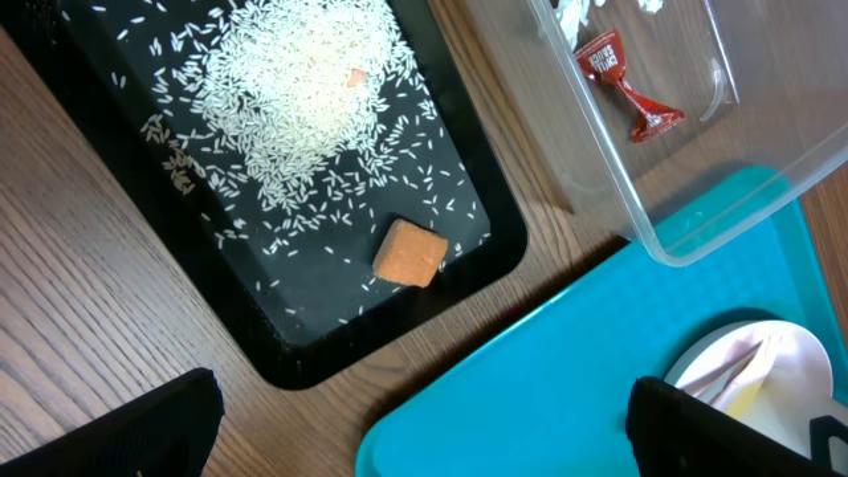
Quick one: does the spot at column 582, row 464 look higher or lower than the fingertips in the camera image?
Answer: Lower
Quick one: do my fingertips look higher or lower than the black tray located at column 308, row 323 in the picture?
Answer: Lower
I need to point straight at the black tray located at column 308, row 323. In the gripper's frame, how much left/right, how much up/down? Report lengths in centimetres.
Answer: Left 8.0 centimetres / down 10.8 centimetres
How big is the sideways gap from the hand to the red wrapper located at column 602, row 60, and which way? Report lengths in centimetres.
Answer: Right 11.6 centimetres
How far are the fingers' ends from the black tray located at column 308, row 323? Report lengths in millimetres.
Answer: Around 214 millimetres
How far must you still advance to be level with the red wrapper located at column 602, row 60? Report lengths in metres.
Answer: Around 0.233 metres
